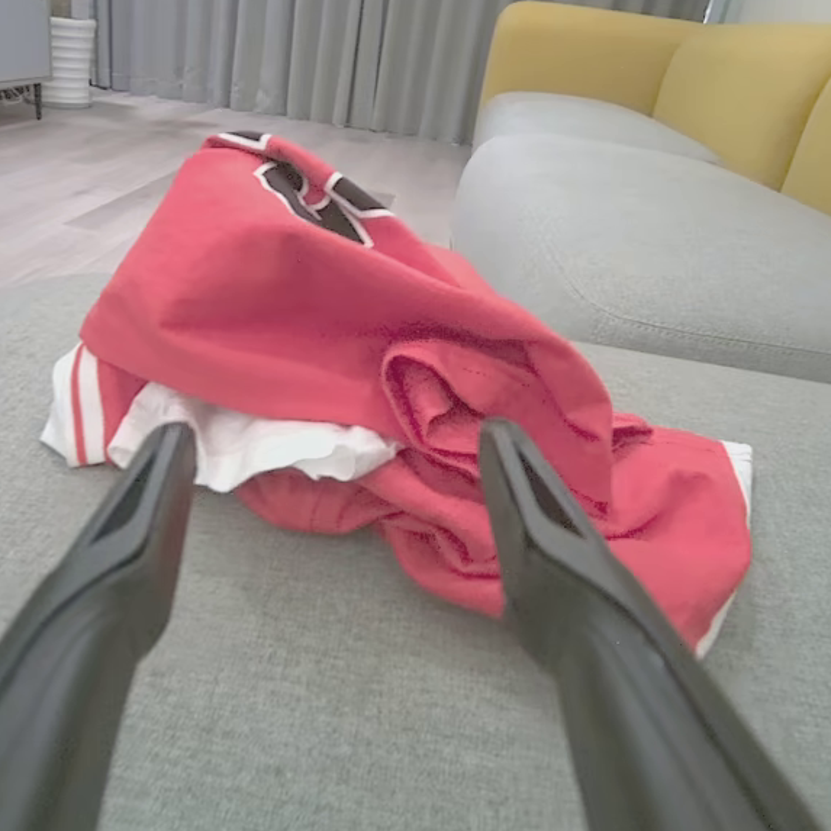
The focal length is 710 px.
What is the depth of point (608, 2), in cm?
314.3
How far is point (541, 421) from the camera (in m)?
0.241
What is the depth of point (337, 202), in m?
0.257
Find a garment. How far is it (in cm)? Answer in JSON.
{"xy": [347, 341], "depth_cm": 23.4}
